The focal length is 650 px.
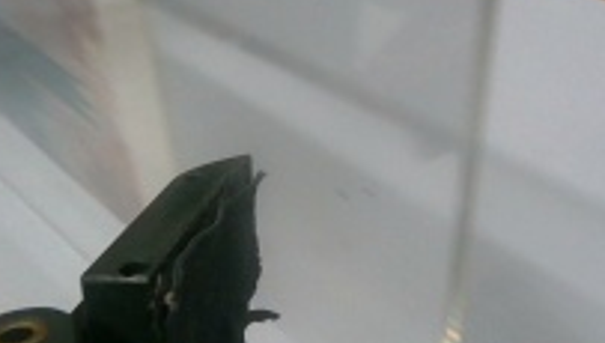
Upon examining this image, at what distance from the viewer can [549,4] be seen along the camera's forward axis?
361mm

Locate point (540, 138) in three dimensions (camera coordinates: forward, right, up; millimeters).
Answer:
(289, 111, 15)

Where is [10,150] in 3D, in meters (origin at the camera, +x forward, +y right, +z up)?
(0.355, -0.148, 0.011)

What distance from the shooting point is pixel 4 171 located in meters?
0.344

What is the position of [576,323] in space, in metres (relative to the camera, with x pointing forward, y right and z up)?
(0.223, 0.099, -0.055)

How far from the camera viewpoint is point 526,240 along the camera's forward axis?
0.829ft

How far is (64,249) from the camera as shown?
0.979ft

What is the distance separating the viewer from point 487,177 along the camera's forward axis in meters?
0.279

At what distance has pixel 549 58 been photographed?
32.8 cm

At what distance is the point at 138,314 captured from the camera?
6.5 cm

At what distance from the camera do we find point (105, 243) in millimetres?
295

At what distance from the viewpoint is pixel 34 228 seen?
1.023ft
